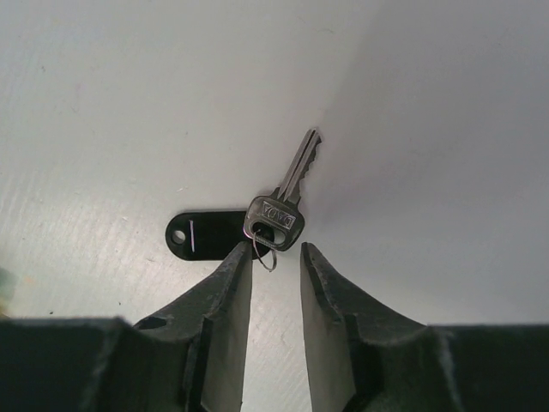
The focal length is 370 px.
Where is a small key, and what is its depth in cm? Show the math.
Location: (272, 212)
Opposite edges: (262, 243), (320, 135)
Size in pixels = sqrt((320 - 262)^2 + (243 - 135)^2) = 123 px
Real size ≈ 5.2 cm
Depth = focal length * real size / size in pixels = 370 * 5.2 / 123 = 15.6 cm
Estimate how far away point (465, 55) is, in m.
0.142
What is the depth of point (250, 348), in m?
0.176
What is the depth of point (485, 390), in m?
0.030
